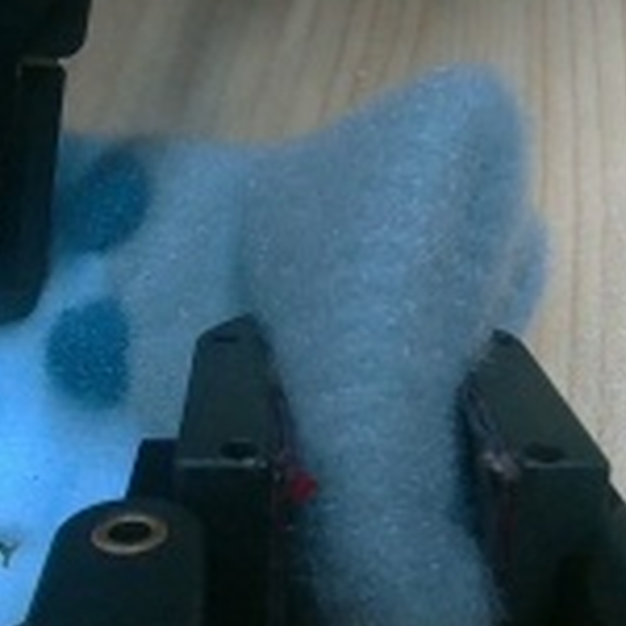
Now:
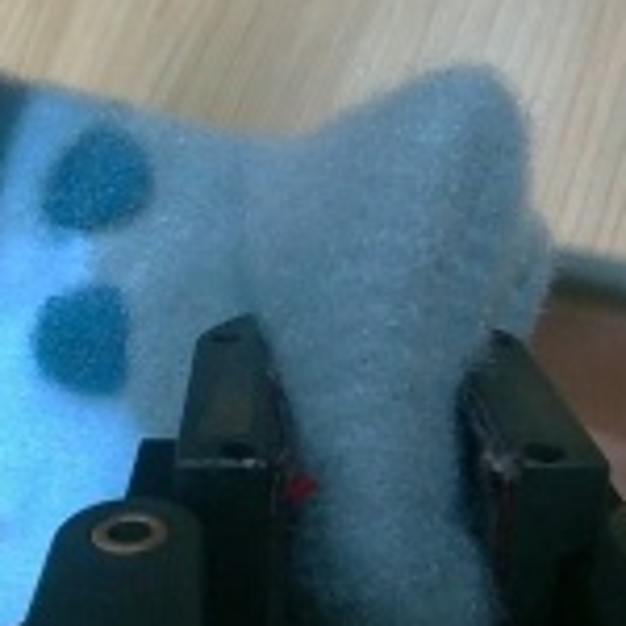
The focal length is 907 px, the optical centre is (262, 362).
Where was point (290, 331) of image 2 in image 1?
moved
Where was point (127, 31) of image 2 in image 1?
out of view
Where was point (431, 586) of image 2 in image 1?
moved
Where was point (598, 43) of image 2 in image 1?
out of view
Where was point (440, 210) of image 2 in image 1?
moved
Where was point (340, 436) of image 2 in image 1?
moved
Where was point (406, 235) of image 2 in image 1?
moved
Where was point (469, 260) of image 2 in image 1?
moved
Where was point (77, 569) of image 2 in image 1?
on the gripper
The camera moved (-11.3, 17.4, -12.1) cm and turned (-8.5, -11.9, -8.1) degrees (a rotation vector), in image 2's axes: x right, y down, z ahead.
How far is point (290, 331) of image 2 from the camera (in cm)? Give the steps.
Same point in image 1: it moved, so can't triangulate
Depth ≈ 9.2 cm
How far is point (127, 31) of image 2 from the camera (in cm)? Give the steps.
Same point in image 1: out of view, so can't triangulate
Depth ≈ 31.4 cm
